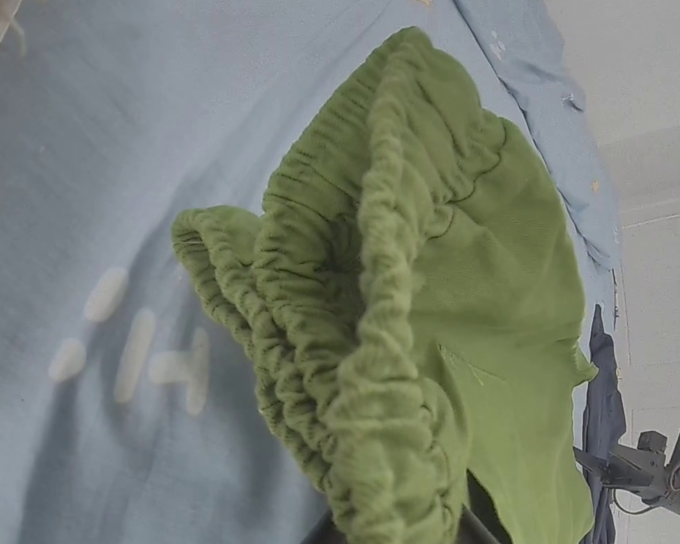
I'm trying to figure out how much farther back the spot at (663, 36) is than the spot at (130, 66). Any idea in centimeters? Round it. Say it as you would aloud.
eighty-two centimetres
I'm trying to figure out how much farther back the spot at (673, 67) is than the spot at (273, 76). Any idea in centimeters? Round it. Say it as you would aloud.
eighty-five centimetres
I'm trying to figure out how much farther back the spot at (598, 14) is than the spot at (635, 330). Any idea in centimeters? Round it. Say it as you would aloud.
fourteen centimetres
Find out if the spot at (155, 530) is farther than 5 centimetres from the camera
yes
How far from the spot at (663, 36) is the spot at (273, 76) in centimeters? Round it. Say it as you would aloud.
one hundred seventy-two centimetres
